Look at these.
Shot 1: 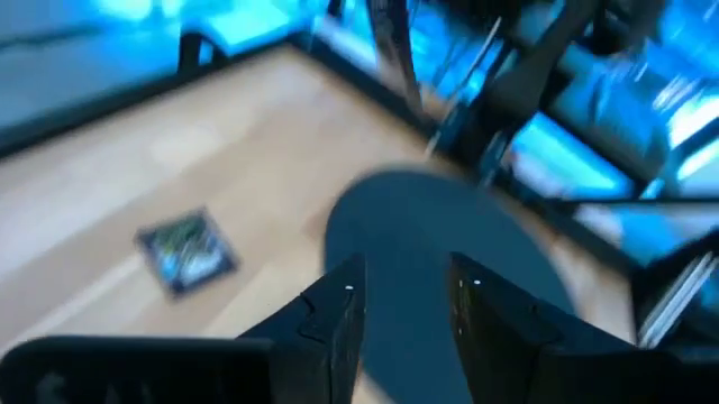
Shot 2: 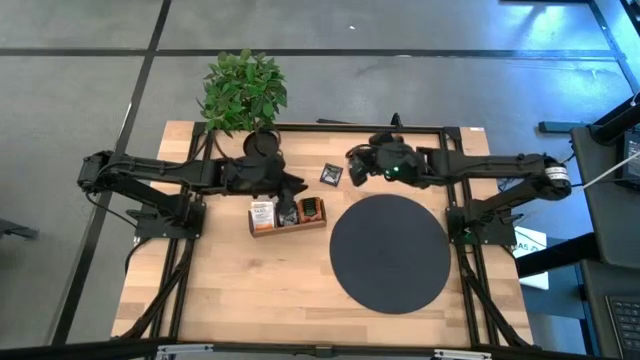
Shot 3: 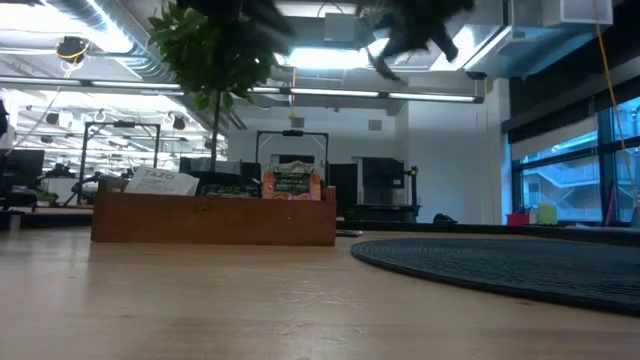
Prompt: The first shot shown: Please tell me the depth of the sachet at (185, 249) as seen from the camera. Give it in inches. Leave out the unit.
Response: 13.5

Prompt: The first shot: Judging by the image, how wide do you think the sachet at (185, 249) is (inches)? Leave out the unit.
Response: 2.8

